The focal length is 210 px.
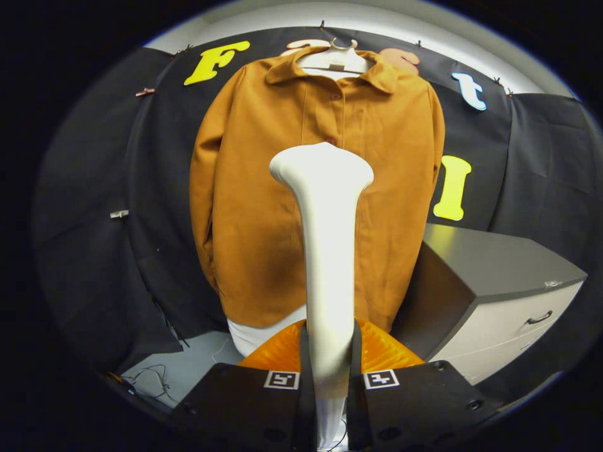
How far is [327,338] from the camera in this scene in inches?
4.10

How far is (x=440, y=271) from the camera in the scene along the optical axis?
0.734 ft

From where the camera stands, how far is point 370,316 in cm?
31.4

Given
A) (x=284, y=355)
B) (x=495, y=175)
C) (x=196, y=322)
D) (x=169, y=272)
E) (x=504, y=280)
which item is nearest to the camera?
(x=284, y=355)

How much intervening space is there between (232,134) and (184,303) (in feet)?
3.708

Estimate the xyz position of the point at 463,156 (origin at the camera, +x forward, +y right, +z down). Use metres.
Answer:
(0.622, 0.669, -0.357)

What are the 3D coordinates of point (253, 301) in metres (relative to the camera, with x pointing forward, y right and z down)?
(0.341, -0.091, 0.152)

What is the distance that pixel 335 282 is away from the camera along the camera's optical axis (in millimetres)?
113

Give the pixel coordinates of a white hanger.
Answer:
(333, 59)

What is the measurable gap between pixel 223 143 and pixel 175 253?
0.790 m

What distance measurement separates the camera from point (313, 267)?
11.9cm

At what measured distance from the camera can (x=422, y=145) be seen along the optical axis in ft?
0.876

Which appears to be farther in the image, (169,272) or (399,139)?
(169,272)

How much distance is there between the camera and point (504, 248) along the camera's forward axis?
0.888 ft

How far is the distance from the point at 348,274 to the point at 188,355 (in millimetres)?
1522

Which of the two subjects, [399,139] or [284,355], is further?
[399,139]

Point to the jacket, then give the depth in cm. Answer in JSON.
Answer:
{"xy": [252, 207], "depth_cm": 31.6}

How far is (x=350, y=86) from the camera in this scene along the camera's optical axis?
0.257m

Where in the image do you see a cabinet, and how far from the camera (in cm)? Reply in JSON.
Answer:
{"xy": [491, 282], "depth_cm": 15.8}

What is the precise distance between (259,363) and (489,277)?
277 millimetres
